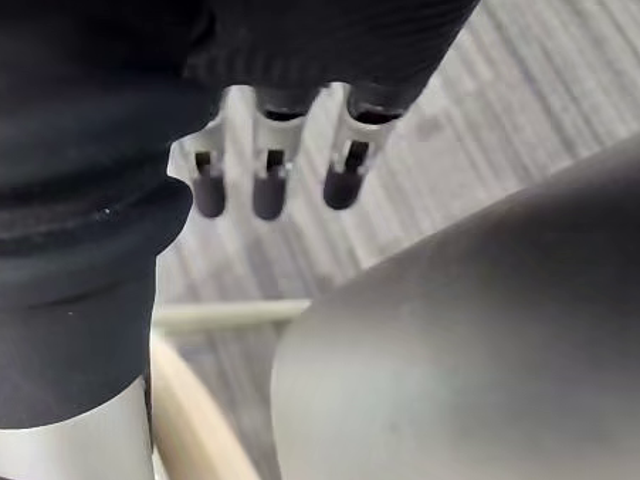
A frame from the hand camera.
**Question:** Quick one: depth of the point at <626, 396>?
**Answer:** 8.9 cm

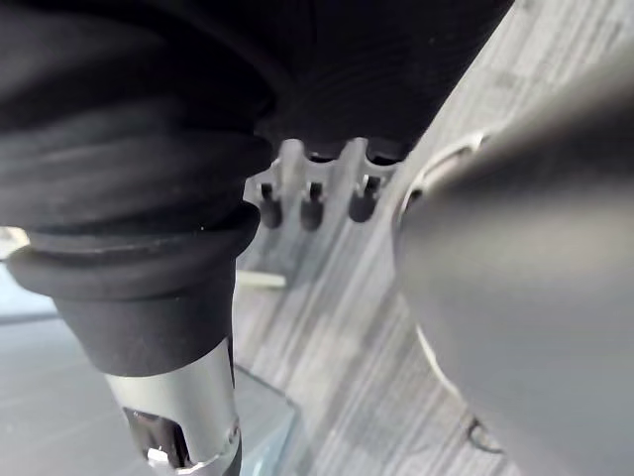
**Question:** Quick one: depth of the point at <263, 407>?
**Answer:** 59.1 cm

